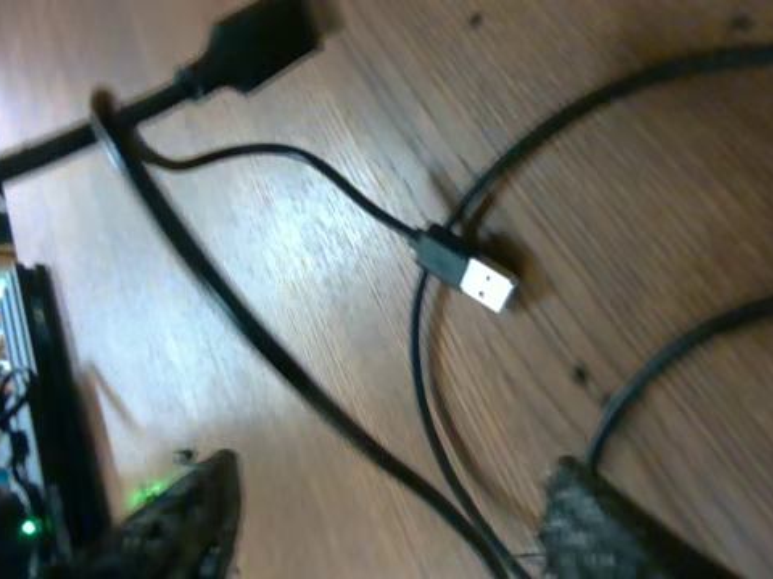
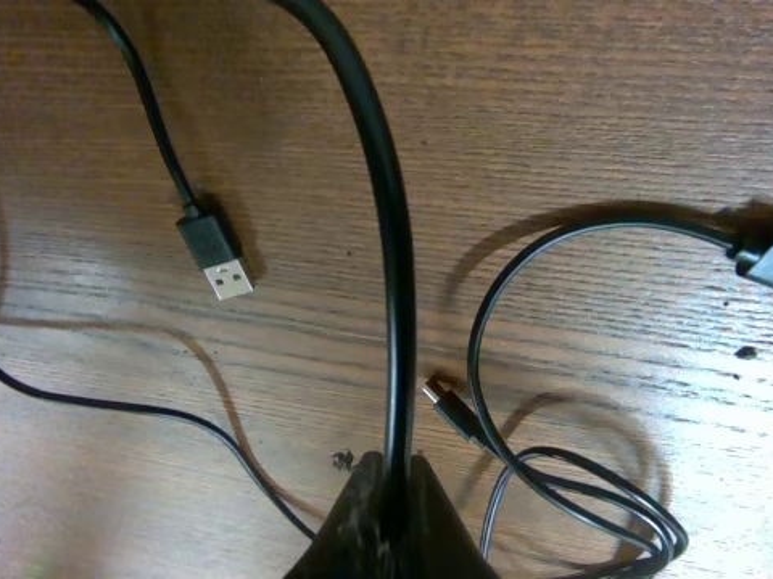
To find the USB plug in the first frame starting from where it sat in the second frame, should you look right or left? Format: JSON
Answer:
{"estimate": "right"}
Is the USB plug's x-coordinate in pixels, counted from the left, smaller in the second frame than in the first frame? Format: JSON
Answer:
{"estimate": "yes"}
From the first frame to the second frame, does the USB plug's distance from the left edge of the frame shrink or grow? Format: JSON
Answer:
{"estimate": "shrink"}
